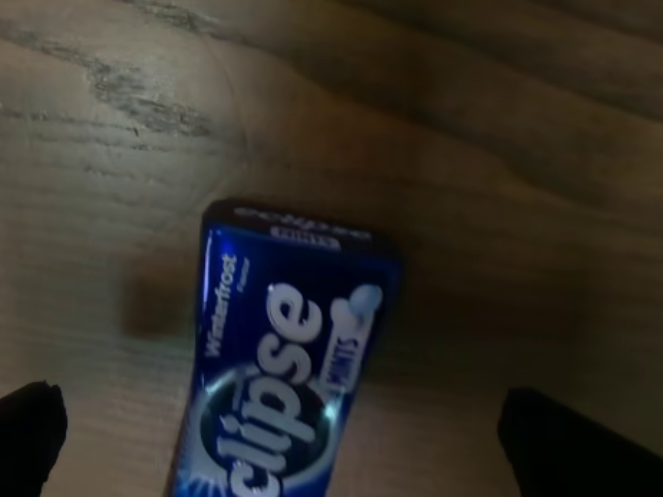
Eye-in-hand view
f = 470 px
[request] To line the hand up with the blue rectangular mint pack @ (283,368), how far left or right, and how far up or down? A rough figure will do. Answer in a sentence.
[reply] For a straight-on approach to the blue rectangular mint pack @ (283,368), shift the end effector 1 millimetre to the left and 8 millimetres up.
